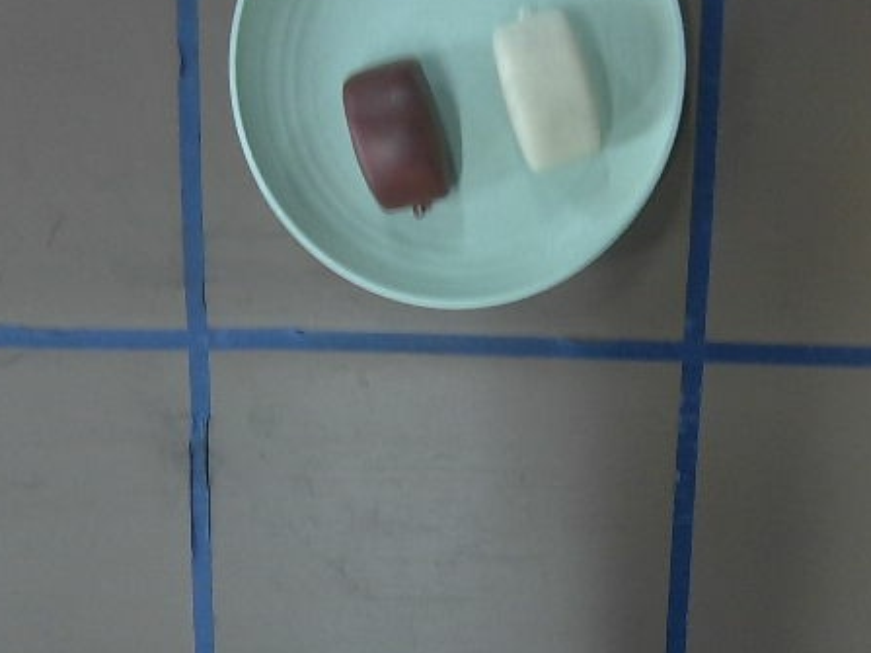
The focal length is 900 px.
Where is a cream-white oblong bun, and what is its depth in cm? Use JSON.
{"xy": [542, 69], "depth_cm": 38.5}
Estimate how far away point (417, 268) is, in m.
0.418
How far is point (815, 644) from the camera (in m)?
0.444
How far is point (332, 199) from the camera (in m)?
0.420
